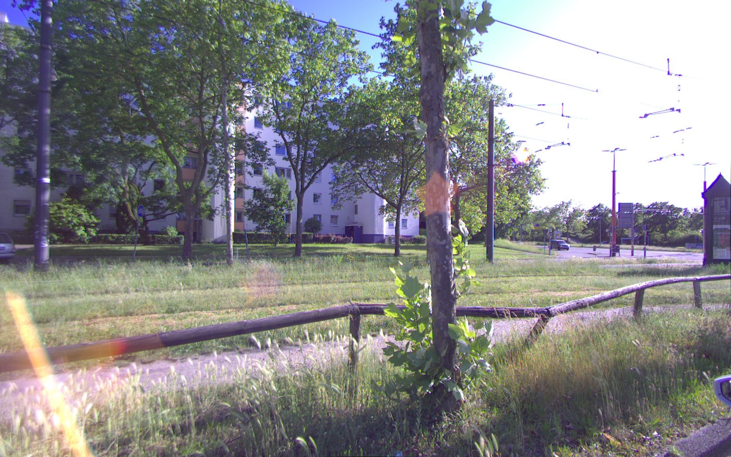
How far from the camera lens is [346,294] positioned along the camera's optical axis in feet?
27.1

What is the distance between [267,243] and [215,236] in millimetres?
8059

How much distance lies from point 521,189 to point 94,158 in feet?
105

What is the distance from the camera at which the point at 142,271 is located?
11924mm

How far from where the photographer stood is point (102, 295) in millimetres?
7680

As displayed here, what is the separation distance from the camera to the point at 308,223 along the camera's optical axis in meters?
46.4

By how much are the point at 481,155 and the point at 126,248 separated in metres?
26.7

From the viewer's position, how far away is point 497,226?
65748mm

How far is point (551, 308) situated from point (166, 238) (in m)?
35.7

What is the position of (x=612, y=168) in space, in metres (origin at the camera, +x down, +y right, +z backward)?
(-7.35, 29.96, -45.99)

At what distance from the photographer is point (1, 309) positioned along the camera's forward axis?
5865mm

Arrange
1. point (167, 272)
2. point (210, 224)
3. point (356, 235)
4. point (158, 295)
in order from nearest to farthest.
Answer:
point (158, 295), point (167, 272), point (210, 224), point (356, 235)

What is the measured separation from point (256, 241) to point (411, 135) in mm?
35497

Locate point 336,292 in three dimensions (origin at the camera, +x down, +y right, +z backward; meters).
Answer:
(1.35, -0.72, -8.55)

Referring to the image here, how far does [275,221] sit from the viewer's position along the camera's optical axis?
3473 cm

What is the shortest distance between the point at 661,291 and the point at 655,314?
517cm

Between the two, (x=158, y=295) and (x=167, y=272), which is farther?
(x=167, y=272)

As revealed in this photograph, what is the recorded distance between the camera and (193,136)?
2084 cm

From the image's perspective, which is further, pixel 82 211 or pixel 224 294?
pixel 82 211

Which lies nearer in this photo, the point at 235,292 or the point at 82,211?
the point at 235,292

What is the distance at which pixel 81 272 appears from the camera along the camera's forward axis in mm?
11142

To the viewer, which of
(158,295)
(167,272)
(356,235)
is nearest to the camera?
(158,295)

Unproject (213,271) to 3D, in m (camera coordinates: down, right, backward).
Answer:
(1.10, -4.35, -10.55)
